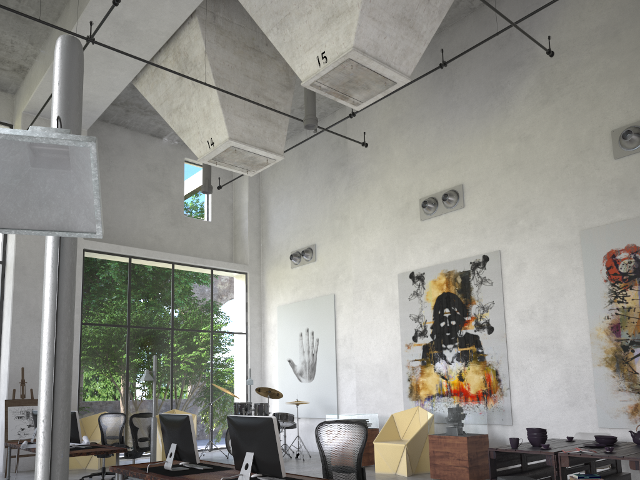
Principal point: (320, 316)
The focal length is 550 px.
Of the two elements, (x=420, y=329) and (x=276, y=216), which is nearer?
(x=420, y=329)

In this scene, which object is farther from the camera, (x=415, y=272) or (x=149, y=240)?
(x=149, y=240)

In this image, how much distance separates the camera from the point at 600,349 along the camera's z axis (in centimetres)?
821

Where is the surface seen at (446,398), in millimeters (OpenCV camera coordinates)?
(2360, 1531, 10238)

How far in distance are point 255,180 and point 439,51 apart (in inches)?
272

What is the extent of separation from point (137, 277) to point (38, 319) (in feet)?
71.2

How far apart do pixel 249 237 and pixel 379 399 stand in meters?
6.75

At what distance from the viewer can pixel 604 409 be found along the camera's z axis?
8110 mm

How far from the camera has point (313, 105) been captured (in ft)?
28.3

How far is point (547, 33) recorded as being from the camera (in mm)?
9245

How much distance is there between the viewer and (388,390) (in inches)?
447

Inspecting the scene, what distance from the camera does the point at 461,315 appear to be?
10122 mm

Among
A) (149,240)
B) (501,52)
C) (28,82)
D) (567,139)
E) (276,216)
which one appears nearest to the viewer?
(567,139)

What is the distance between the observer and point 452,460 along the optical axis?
862 cm

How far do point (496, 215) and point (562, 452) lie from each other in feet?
17.2

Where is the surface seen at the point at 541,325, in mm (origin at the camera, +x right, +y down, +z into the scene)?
(3616, 156, 8960)

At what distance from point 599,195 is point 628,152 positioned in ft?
2.27

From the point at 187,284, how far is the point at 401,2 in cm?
2958

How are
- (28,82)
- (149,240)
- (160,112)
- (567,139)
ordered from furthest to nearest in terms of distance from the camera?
(149,240) → (28,82) → (160,112) → (567,139)

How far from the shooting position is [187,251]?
1538 centimetres

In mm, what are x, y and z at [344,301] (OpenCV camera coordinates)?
(581, -357, 13248)

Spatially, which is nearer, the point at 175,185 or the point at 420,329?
the point at 420,329

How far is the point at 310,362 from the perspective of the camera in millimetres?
13973
